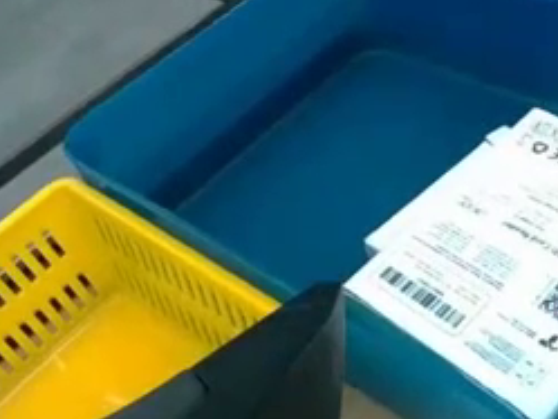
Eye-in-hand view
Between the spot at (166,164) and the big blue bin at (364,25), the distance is 134 mm.
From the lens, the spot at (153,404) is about 72 mm away.
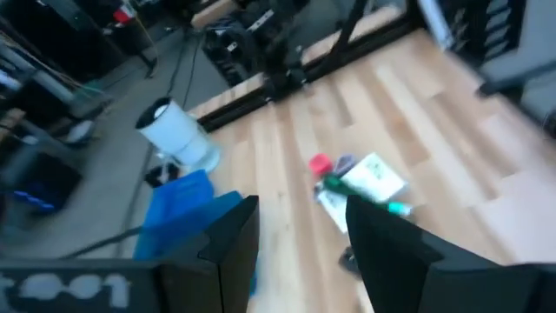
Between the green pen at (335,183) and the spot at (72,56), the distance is 5609 mm.
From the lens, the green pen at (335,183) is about 457 mm away.
